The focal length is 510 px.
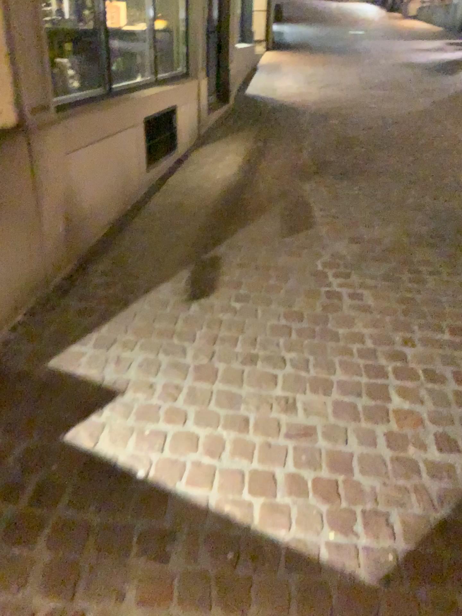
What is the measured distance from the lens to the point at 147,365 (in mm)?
1904

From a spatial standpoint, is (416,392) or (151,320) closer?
(416,392)

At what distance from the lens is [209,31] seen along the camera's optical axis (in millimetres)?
4801

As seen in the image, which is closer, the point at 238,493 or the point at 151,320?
the point at 238,493

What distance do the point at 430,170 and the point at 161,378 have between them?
3.13 meters

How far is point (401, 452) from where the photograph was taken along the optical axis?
5.28 feet

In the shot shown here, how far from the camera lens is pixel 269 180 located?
12.3 feet

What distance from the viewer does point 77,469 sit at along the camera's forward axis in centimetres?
149

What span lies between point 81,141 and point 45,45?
0.53 m

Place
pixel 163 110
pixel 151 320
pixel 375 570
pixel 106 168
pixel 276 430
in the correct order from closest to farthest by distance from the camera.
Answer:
1. pixel 375 570
2. pixel 276 430
3. pixel 151 320
4. pixel 106 168
5. pixel 163 110

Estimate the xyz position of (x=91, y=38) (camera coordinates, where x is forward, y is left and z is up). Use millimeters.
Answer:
(2824, 761, 1444)

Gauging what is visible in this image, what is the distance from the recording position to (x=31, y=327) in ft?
6.78

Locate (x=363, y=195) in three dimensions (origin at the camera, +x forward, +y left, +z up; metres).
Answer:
(3.55, -0.92, 0.73)

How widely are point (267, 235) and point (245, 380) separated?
1274mm

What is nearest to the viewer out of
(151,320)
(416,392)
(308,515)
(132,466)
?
(308,515)

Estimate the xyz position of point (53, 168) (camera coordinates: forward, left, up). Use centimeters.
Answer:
(222, 76, 57)

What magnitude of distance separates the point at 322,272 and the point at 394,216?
96 centimetres

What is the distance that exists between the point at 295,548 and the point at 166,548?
330mm

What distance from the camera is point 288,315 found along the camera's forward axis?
2.23m

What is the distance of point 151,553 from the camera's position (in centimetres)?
128

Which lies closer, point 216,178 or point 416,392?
point 416,392

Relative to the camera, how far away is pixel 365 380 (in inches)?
74.6

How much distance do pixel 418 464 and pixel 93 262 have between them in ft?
5.76
